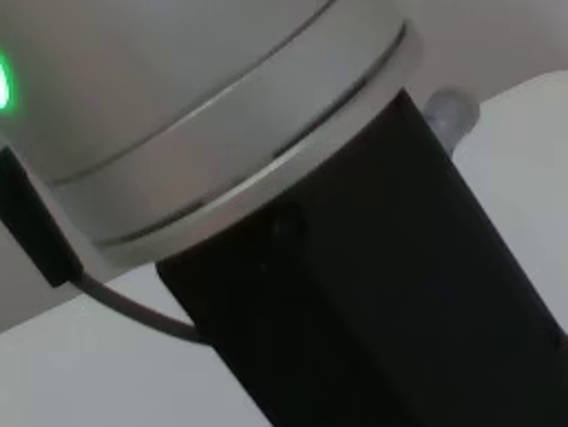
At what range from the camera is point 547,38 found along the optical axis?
0.881 meters

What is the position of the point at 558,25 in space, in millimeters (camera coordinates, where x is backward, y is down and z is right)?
(-861, -121, 177)

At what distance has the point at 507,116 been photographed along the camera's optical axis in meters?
0.828

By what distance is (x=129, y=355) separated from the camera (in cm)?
71.8

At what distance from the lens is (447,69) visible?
1.015 m

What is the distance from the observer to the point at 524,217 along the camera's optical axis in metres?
0.715

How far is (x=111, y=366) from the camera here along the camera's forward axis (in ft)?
2.336

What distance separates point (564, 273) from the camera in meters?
0.656

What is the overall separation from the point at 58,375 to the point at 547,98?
1.126 ft

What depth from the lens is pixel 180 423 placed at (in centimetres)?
64.6

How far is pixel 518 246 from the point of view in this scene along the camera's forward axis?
69.1 centimetres

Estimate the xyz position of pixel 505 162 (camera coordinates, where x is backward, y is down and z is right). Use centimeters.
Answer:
(-77.4, -3.0, 12.8)

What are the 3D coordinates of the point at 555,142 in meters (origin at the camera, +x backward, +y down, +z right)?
(-0.776, -0.041, 0.158)
